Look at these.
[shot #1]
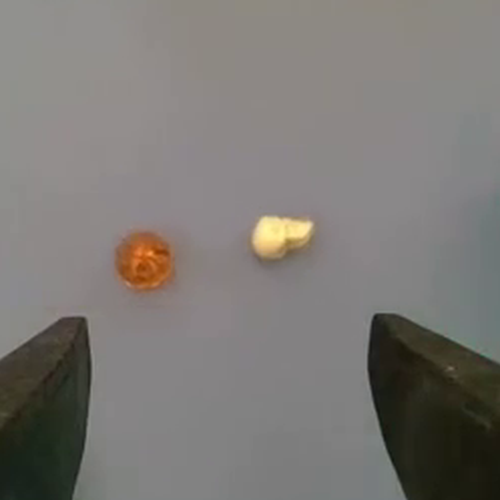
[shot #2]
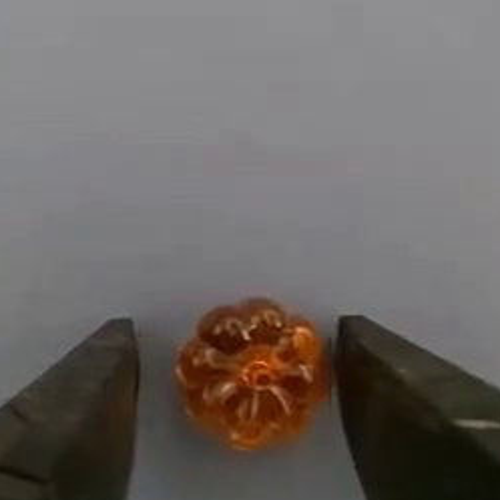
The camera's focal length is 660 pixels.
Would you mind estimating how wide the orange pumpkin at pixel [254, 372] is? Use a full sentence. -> The span of the orange pumpkin at pixel [254, 372] from edge to edge is 0.022 m.
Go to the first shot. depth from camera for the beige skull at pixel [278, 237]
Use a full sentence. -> The distance from the camera to the beige skull at pixel [278, 237] is 0.253 m.
